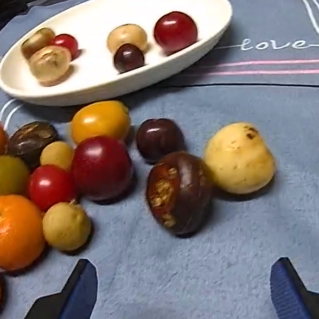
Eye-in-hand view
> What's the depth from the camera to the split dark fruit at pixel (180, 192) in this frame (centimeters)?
roughly 16.1 cm
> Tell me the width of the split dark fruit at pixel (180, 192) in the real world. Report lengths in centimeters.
roughly 3.6 cm
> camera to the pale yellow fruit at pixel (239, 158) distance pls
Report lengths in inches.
roughly 6.6 in
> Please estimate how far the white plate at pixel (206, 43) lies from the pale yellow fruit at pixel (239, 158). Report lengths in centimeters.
roughly 13.4 cm
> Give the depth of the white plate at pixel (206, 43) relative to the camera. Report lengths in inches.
roughly 10.1 in
